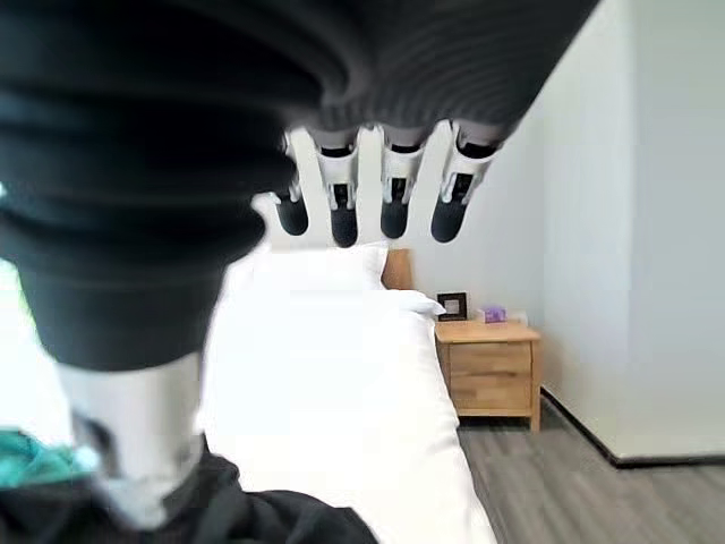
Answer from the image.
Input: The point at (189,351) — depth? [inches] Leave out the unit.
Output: 3.8
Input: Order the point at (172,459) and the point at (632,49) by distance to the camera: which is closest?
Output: point at (172,459)
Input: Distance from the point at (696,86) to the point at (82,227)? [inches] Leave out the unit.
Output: 65.6
